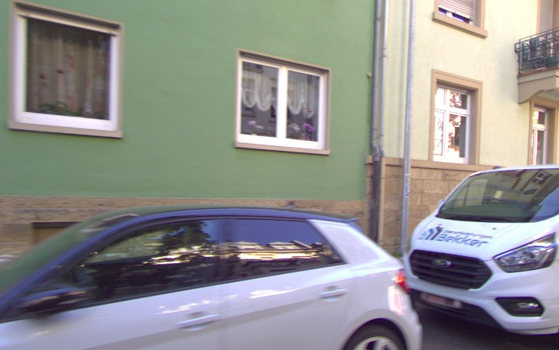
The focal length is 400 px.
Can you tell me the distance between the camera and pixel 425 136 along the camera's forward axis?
9.10m

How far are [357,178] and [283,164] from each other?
69.6 inches

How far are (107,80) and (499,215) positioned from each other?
5650mm

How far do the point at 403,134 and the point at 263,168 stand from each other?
10.8ft

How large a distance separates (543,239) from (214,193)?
4.79 m

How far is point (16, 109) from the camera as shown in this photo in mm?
5640

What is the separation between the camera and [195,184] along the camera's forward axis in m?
6.63

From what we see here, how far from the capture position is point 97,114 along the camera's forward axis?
625 cm

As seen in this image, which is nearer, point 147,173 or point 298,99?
point 147,173

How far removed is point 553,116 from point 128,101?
1188 centimetres

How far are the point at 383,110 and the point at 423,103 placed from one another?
1.27 m

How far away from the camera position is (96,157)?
19.4 ft

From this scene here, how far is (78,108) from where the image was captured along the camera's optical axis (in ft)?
20.4

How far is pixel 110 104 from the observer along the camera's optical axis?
244 inches

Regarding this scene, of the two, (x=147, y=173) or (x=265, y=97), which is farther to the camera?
(x=265, y=97)

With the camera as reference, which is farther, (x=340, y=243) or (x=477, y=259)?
(x=477, y=259)

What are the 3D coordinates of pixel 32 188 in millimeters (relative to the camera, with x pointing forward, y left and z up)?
(5560, 3340, -190)

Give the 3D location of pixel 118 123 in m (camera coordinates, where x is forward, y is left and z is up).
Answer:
(6.09, 2.38, 0.73)

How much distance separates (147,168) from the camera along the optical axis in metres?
6.31

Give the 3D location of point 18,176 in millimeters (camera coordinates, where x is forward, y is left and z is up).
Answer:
(5504, 3491, -20)

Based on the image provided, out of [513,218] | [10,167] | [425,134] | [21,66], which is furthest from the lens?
[425,134]

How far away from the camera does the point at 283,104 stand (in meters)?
7.54

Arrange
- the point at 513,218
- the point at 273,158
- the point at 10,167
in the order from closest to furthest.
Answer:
1. the point at 513,218
2. the point at 10,167
3. the point at 273,158
